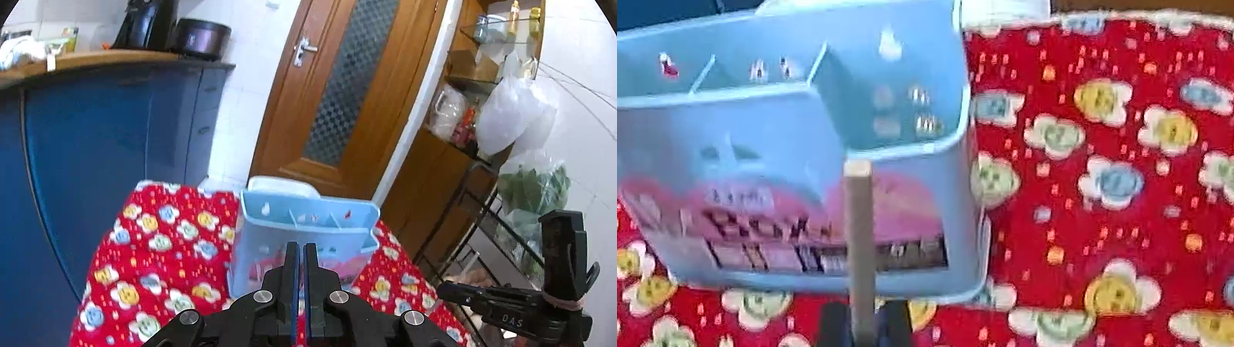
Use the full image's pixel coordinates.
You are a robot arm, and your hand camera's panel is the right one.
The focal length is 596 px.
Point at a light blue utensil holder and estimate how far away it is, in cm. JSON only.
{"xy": [781, 156], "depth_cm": 23.9}
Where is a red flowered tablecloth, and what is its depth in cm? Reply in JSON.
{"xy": [1148, 271], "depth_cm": 27.0}
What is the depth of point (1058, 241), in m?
0.305
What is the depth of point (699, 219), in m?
0.282
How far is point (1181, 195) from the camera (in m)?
0.300
